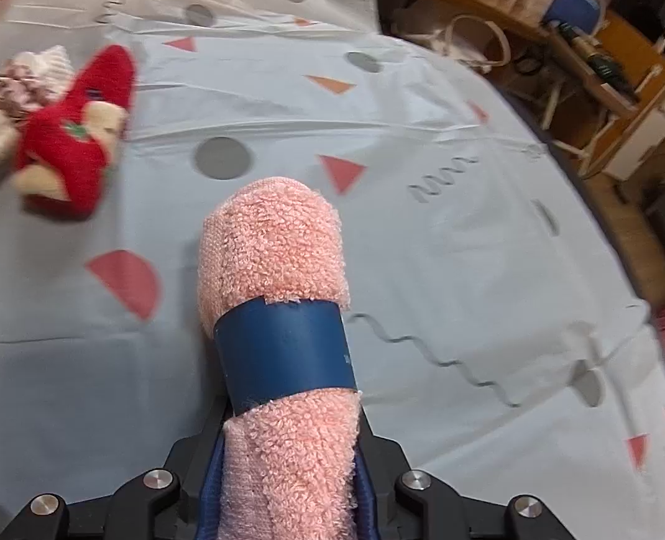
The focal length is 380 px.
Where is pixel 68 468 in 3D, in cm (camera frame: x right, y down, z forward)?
(-8.6, 6.5, 9.2)

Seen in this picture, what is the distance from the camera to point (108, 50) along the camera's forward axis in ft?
0.485

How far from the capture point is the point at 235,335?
0.099m

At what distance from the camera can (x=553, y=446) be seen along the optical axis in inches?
5.83

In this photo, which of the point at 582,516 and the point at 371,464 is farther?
the point at 582,516

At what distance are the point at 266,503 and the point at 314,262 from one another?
0.212 feet

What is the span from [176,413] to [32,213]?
118 millimetres

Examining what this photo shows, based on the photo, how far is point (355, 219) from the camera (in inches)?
7.24

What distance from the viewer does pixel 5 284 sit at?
0.116 meters

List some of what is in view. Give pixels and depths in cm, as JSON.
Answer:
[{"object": "patterned tablecloth", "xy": [417, 243], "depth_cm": 18.7}, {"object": "rolled pink towel", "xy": [275, 256], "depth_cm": 10.5}]

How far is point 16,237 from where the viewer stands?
129mm

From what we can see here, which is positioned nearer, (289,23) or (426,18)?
(289,23)

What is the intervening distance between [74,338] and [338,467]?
0.106m

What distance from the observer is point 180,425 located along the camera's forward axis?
0.371ft

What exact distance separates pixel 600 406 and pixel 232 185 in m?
0.233

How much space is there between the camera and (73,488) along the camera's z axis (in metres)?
0.089

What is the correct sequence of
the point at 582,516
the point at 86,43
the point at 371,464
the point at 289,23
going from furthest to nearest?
1. the point at 289,23
2. the point at 86,43
3. the point at 582,516
4. the point at 371,464

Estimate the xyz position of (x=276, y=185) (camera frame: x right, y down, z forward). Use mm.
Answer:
(-17, -27, 119)
